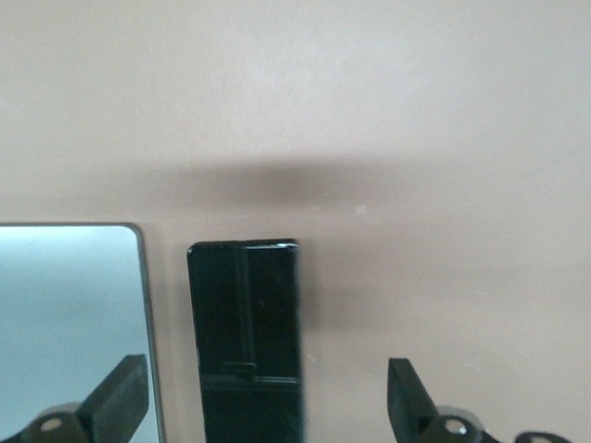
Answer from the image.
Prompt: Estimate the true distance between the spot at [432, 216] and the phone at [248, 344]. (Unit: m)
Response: 0.148

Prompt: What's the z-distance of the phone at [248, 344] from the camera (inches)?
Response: 10.9

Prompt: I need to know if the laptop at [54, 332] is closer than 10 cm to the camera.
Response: No.

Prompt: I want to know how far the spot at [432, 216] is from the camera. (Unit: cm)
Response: 26.1

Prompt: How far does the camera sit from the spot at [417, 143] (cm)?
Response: 25.2

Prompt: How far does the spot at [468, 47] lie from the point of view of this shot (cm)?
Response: 23.8

